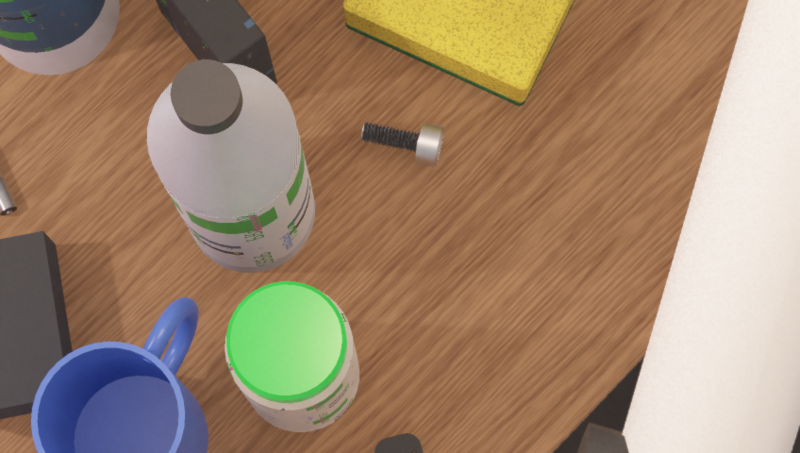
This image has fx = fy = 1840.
If I'm looking through this camera, how far away is the mug at pixel [124, 395]?
a: 46.5 cm
b: 97.7 cm

b

What is the depth value of the bolt at pixel [408, 141]?
a: 409.3 cm
b: 201.7 cm
c: 830.6 cm
d: 99.4 cm

d

Which is closest to the camera between pixel [57, 334] and the bottle at pixel [233, 164]?
a: the bottle at pixel [233, 164]
b: pixel [57, 334]

a

Measure pixel [12, 296] to the bottle at pixel [233, 164], straight line.
a: 29.4 cm
b: 8.6 cm
c: 13.0 cm
d: 19.6 cm

d

Say how far the jar at pixel [292, 356] is from the bolt at pixel [408, 141].
a: 10.3 cm
b: 17.7 cm

b

Find the distance between the jar at pixel [292, 356] and the camera.
a: 86.5 cm
b: 39.7 cm
c: 18.3 cm

a

